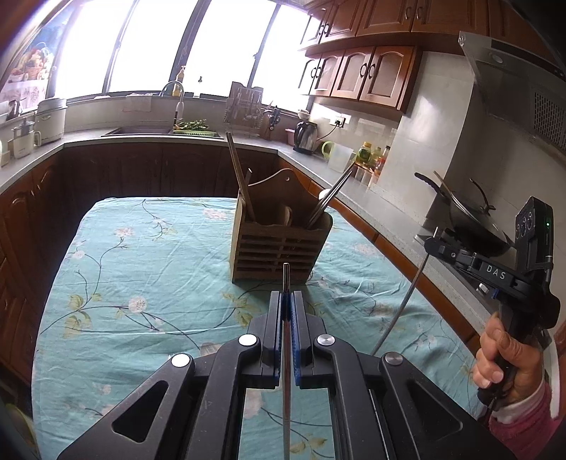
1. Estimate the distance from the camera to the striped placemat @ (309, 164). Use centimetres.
Striped placemat not found
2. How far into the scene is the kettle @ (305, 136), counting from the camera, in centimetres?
142.7 centimetres
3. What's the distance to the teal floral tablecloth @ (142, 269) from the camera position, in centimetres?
32.9 centimetres
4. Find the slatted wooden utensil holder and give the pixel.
(279, 244)
